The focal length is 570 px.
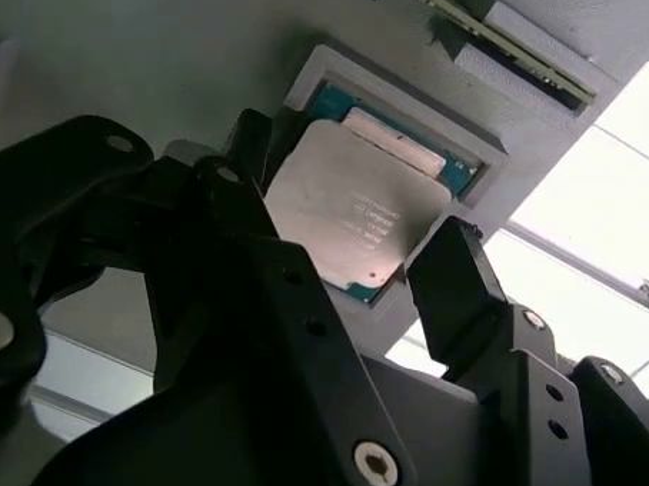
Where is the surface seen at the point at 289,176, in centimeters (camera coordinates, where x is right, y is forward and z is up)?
(-0.9, 14.6, 1.7)

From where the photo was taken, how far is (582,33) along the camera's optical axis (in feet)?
0.449

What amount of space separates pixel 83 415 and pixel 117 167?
0.564 feet

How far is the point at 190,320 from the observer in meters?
0.098

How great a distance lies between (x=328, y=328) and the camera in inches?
3.24

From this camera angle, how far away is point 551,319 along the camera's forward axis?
0.196 metres

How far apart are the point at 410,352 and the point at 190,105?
0.117 meters

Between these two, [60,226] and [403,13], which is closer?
[60,226]

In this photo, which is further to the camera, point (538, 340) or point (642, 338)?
point (642, 338)

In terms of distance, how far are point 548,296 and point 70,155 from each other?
0.155 metres

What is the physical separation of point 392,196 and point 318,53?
0.041 meters

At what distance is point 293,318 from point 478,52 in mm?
74

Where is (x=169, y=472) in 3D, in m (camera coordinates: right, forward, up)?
(-0.017, 0.062, -0.025)

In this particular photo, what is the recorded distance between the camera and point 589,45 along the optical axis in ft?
0.454

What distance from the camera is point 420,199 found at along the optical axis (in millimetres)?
148

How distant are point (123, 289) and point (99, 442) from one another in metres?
0.131

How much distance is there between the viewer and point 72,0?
13.7 cm

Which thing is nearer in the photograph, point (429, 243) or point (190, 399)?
point (190, 399)

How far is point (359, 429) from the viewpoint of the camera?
0.068 meters

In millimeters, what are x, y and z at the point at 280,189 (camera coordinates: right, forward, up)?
(-11, 148, 14)

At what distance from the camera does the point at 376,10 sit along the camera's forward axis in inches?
5.37

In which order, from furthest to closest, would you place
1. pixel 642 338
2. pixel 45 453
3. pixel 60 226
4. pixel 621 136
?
pixel 642 338
pixel 621 136
pixel 60 226
pixel 45 453

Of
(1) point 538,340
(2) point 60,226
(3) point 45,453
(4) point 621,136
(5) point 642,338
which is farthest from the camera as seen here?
(5) point 642,338
